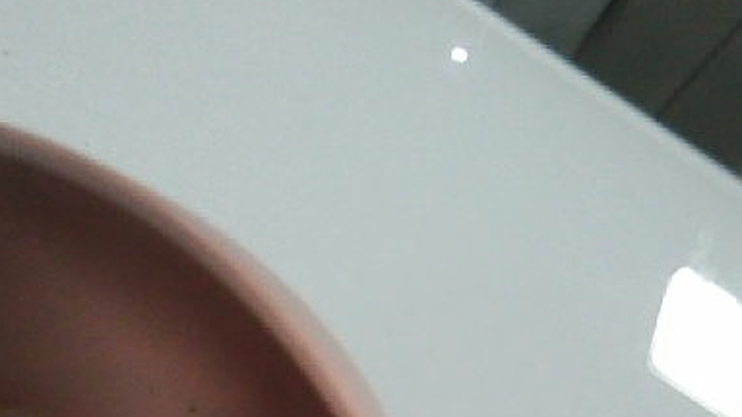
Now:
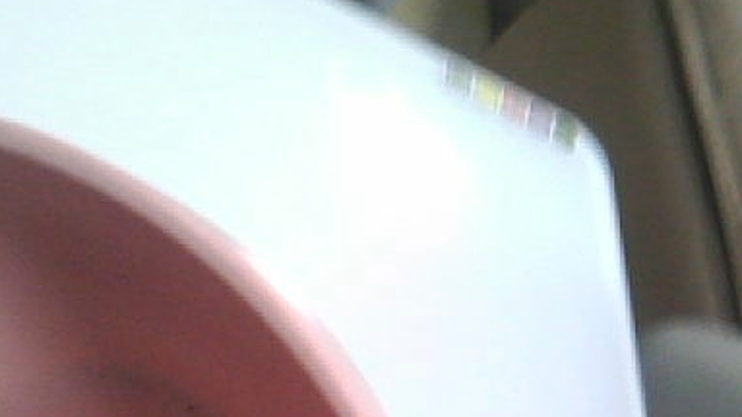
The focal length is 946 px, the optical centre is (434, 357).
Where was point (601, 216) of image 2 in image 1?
out of view
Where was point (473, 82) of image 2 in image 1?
out of view
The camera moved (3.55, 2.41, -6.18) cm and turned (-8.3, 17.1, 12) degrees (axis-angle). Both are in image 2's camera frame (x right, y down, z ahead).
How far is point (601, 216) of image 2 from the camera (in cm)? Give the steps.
Match in image 1: out of view, so can't triangulate
Estimated depth ≈ 84.4 cm
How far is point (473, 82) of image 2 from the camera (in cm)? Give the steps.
Match in image 1: out of view, so can't triangulate
Estimated depth ≈ 82.1 cm
